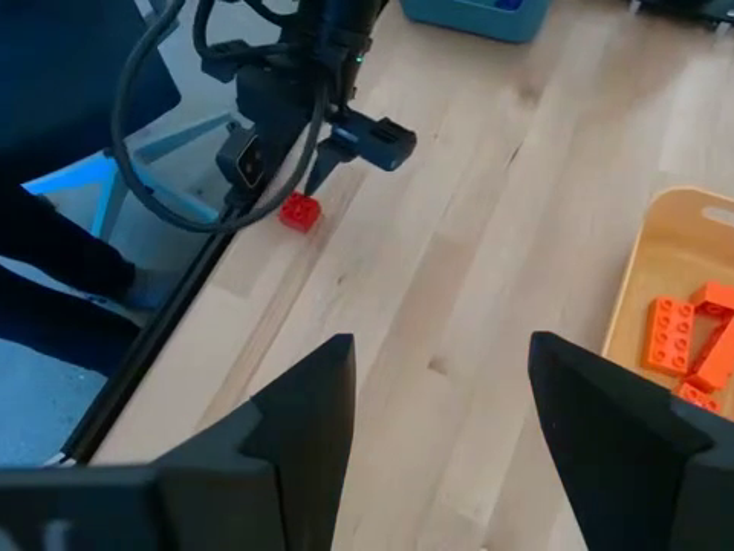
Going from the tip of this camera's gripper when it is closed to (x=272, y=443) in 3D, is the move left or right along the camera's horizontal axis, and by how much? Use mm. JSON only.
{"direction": "left", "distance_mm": 31}

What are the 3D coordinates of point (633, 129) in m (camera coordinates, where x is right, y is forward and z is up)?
(0.302, 0.530, 0.166)

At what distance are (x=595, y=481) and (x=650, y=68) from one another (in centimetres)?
64.1

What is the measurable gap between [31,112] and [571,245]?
988 mm

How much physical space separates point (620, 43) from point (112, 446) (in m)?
0.714

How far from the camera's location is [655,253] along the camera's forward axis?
463 millimetres

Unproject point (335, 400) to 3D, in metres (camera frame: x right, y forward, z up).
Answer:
(-0.005, 0.081, -0.020)

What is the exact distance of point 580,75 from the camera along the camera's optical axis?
0.572 metres

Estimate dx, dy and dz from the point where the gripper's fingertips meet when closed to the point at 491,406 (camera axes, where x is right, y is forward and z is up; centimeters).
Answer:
(9.1, 32.0, -9.8)

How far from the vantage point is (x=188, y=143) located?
5.621 ft

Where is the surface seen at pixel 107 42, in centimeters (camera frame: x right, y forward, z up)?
(-48.9, 96.1, 44.2)

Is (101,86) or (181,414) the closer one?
(181,414)

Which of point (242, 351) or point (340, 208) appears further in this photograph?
point (340, 208)

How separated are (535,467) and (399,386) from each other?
0.441ft

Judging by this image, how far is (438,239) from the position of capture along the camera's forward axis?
0.502 meters

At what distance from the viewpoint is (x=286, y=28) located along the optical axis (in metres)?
0.372

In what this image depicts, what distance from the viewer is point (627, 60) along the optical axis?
574 mm

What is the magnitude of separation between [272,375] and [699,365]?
374mm

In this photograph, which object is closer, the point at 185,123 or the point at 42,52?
the point at 42,52

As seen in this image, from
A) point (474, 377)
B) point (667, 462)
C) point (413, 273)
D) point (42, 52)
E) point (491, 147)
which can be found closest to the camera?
point (667, 462)

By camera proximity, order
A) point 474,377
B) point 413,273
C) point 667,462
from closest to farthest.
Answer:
point 667,462
point 474,377
point 413,273

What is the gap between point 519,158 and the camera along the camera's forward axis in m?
0.532

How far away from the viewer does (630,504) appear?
0.068 m

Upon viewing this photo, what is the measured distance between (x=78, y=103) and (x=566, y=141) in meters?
0.907

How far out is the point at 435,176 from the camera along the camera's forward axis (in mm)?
534

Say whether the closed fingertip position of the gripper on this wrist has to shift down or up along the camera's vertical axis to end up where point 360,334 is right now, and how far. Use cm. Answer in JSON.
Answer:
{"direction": "down", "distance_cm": 3.8}

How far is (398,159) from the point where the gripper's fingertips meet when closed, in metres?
0.302
